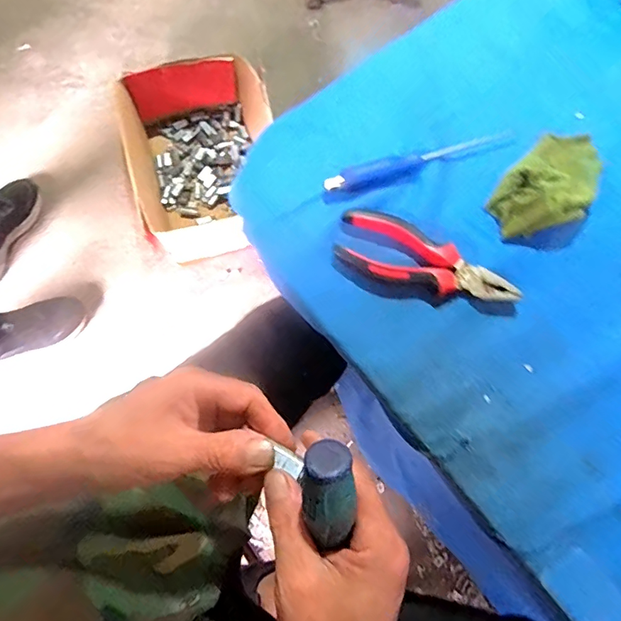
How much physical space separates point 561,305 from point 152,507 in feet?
1.31

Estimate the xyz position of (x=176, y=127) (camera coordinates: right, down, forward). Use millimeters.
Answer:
(-321, -438, 1094)

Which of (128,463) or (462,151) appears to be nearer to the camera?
(128,463)

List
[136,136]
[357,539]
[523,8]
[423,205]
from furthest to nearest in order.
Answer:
[136,136], [523,8], [423,205], [357,539]

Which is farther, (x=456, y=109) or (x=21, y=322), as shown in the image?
(x=21, y=322)

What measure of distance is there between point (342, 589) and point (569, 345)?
10.92 inches

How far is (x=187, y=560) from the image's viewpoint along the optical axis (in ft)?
1.24

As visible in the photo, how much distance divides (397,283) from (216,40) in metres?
1.14

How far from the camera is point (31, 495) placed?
0.912 ft

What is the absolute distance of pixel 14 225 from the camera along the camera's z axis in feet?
3.27

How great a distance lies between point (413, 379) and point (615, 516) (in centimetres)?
18.7

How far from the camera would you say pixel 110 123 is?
111.6 cm

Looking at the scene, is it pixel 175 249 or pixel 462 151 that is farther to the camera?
pixel 175 249

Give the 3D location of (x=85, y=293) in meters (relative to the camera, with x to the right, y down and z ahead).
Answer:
(-0.491, -0.038, 0.997)

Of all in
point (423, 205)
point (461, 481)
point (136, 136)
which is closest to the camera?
point (461, 481)

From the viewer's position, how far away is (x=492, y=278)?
0.39 m

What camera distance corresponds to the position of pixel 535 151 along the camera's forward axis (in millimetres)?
434

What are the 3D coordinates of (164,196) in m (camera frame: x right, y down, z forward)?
(-0.337, -0.264, 1.059)

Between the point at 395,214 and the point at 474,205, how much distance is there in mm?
77

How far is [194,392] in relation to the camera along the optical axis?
29.6 centimetres

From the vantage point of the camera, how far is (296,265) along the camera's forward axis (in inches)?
15.79

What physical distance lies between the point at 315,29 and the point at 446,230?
3.408 ft

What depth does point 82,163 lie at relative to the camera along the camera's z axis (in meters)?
1.10
